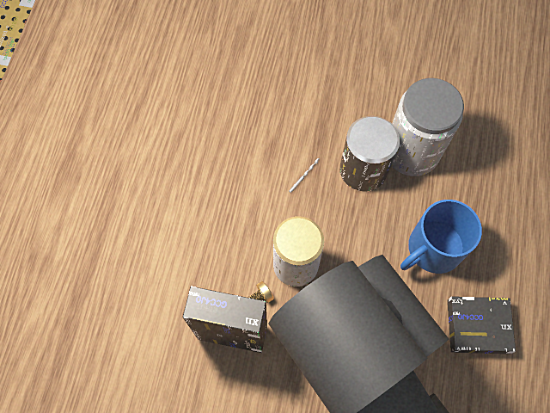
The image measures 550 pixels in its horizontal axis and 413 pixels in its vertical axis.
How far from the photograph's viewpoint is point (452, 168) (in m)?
0.984

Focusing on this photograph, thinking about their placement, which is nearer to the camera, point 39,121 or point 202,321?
point 202,321

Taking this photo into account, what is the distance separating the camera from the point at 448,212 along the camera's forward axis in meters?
0.909

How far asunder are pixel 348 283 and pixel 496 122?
1.819 ft

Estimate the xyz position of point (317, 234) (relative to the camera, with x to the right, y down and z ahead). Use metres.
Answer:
(0.055, 0.036, 0.816)

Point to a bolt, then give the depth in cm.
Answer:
(262, 292), 88.5 cm

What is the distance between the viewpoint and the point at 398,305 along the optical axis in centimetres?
65.6

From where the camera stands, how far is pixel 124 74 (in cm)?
104.4

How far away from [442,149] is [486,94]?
0.647 feet

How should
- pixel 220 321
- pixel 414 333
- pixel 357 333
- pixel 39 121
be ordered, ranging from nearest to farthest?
pixel 357 333
pixel 414 333
pixel 220 321
pixel 39 121

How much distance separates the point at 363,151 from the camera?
872 mm

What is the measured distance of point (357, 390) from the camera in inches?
21.66

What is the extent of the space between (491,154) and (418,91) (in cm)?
21.0

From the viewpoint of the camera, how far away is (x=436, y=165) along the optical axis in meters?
0.970

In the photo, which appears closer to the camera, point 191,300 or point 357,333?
point 357,333

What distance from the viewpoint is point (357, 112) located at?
3.342ft

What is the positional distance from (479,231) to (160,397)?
0.488m

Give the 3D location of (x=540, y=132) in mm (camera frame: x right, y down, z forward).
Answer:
(422, -117, 1006)

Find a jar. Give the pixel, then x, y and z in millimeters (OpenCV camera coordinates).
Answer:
(426, 125), at (201, -108, 841)
